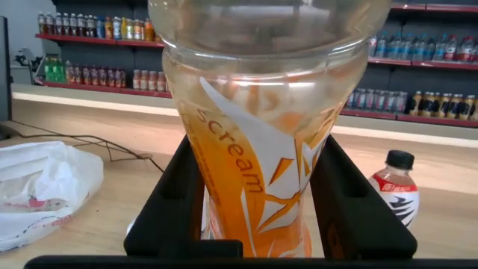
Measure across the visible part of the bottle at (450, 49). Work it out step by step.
Real span ~ 18.4 cm
Edges: (449, 60), (452, 35)
Span in pixels = sqrt((452 - 449)**2 + (60 - 35)**2) = 25 px
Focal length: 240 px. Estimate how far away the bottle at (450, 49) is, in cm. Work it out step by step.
Distance from the camera = focal length * real span / span in pixels = 240 * 18.4 / 25 = 176.6 cm
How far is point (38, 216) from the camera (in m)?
0.384
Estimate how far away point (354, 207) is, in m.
0.075
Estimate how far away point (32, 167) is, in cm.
55.7
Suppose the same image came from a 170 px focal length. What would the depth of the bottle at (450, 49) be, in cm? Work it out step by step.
Distance from the camera = focal length * real span / span in pixels = 170 * 18.4 / 25 = 125.1 cm
